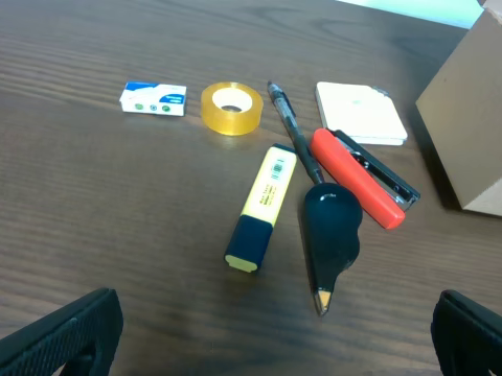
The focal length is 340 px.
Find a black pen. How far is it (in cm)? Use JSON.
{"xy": [282, 103], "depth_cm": 32.9}
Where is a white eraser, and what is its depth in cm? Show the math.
Position in the image: (147, 97)
Opposite edges: (122, 96), (184, 101)
Span in the image = √((184 - 122)² + (101 - 96)²) = 62 px
Real span ≈ 5.3 cm
Distance from the camera = focal length · real span / span in the image = 340 · 5.3 / 62 = 29.1 cm
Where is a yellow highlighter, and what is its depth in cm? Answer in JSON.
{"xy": [247, 247], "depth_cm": 21.9}
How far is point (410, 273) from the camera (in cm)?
24.7
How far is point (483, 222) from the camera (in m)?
0.291
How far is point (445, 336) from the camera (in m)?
0.090
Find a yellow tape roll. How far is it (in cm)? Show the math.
Position in the image: (231, 100)
Opposite edges: (202, 109), (261, 109)
Span in the image = 261 - 202 = 59 px
Real span ≈ 5.3 cm
Distance from the camera = focal length · real span / span in the image = 340 · 5.3 / 59 = 30.5 cm
